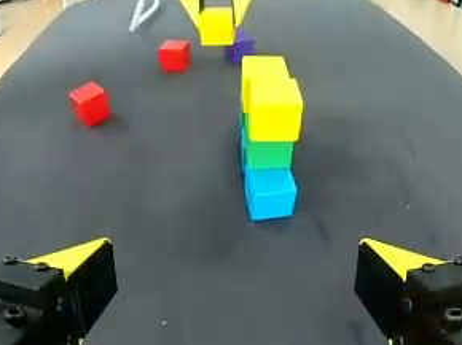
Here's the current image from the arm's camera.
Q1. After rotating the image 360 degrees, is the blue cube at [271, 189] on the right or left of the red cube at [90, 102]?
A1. right

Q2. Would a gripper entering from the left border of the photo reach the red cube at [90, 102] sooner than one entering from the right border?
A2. yes

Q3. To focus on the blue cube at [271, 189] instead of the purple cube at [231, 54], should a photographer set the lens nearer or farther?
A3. nearer

